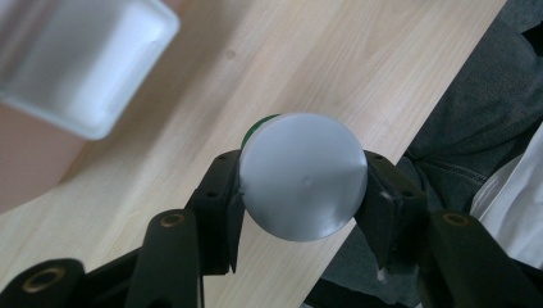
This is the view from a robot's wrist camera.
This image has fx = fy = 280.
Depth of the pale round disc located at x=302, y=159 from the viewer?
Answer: 8.5 cm.
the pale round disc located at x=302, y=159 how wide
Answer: 4.0 cm.
